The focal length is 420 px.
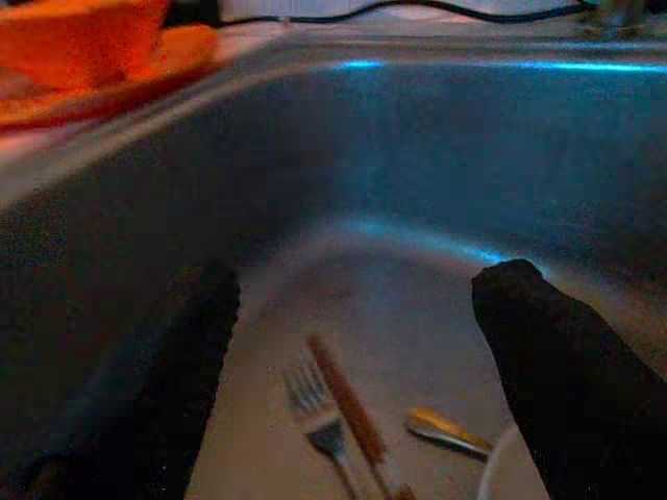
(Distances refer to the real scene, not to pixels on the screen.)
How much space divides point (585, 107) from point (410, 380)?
21.4 centimetres

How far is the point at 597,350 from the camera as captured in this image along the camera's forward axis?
66mm

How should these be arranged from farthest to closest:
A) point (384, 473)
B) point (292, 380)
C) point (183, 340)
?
point (292, 380) → point (384, 473) → point (183, 340)

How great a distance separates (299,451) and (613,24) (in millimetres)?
342

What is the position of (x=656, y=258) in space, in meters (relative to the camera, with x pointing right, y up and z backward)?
(0.218, -0.008, -0.281)

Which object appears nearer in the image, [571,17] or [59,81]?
[571,17]

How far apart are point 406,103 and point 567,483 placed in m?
0.293

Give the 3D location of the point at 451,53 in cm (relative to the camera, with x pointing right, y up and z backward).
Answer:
(8.5, 13.9, -29.8)

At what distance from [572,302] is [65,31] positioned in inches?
14.33

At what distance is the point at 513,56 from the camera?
277 mm

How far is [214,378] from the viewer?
87 mm

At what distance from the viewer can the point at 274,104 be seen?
0.333 metres

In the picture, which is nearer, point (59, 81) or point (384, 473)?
point (384, 473)

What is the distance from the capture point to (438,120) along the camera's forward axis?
31.5 centimetres

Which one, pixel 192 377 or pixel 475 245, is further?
pixel 475 245

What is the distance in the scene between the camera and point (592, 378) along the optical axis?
64 mm

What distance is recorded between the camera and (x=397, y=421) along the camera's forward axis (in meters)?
0.278

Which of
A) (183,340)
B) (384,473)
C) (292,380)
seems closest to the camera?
(183,340)

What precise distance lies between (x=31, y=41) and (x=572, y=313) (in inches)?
14.80

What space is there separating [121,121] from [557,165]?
0.980ft

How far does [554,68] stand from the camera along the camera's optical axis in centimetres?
26.1

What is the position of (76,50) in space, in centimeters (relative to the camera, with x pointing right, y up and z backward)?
(-19.8, 15.1, -31.8)

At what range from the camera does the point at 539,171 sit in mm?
294
